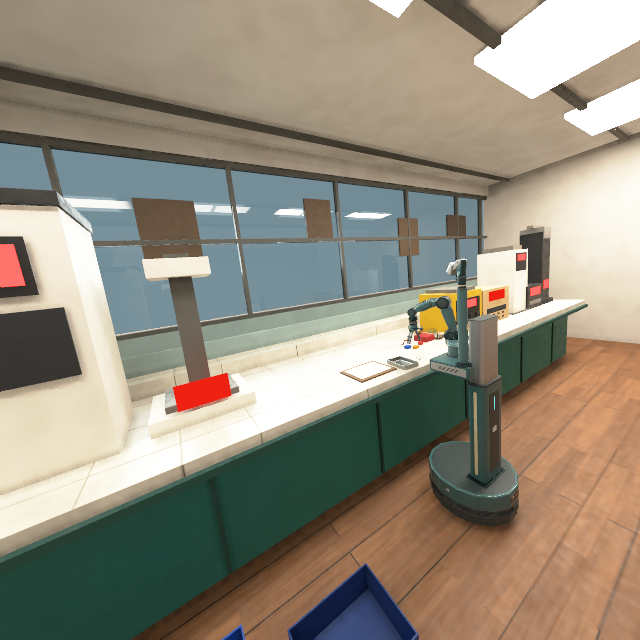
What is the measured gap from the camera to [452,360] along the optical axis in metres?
1.575

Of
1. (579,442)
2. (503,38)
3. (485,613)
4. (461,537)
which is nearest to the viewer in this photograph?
(485,613)

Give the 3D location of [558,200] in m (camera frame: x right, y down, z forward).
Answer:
(4.440, -2.224, 4.654)

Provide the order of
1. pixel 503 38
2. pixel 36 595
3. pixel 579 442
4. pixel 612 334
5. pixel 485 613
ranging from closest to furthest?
pixel 36 595, pixel 485 613, pixel 503 38, pixel 579 442, pixel 612 334

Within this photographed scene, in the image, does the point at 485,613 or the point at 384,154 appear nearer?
the point at 485,613

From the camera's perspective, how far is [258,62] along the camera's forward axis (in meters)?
1.889

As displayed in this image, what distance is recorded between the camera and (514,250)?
3139mm

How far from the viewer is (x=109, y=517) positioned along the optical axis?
3.056 feet

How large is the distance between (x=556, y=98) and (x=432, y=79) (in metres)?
1.663

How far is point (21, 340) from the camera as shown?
3.282ft

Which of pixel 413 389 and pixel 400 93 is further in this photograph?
pixel 400 93

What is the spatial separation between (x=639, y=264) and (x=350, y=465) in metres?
5.696

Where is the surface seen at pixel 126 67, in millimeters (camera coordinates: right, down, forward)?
(-1400, -1827, 1809)

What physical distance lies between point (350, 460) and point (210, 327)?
2.021 meters

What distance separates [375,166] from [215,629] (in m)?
4.925

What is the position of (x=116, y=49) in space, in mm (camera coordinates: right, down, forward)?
(-1362, -1810, 1673)

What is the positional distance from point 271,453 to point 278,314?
1998 mm

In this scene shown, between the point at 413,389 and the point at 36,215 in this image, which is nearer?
the point at 36,215

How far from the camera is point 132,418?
61.01 inches

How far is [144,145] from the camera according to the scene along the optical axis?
7.952ft

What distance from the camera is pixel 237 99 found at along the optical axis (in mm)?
2232

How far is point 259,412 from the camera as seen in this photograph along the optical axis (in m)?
1.445

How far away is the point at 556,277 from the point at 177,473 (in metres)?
6.616
